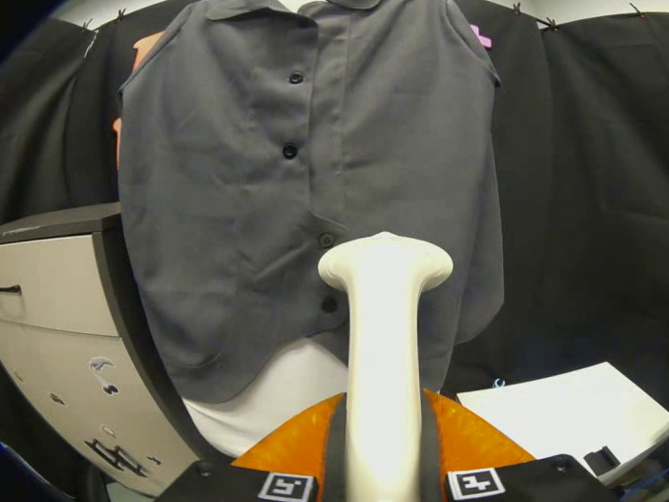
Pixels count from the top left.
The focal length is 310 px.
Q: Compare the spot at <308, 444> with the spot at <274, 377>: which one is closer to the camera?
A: The spot at <308, 444>.
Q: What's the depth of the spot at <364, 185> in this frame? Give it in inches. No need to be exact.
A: 13 inches.
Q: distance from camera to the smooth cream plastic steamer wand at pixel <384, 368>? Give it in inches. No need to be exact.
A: 5 inches.
